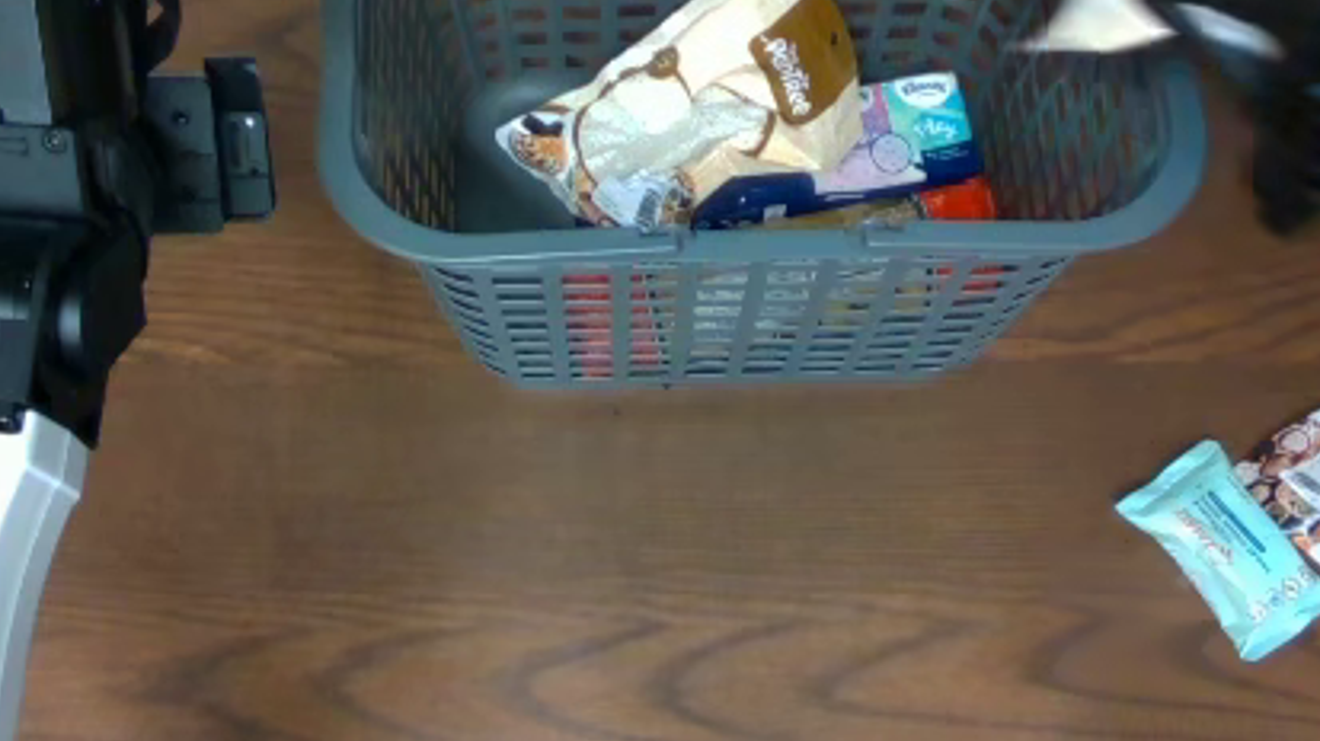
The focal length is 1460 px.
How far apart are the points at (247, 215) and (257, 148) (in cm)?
3.0
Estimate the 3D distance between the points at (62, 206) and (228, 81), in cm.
16.2
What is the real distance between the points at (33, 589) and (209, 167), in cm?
21.9
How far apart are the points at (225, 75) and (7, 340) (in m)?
0.225
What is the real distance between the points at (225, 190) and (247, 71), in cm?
5.0
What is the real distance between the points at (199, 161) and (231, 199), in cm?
3.3
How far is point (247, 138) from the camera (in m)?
0.610
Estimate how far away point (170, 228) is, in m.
0.600
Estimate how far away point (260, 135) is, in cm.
61.1
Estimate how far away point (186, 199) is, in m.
0.596
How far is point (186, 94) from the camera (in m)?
0.576
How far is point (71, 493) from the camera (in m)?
0.448
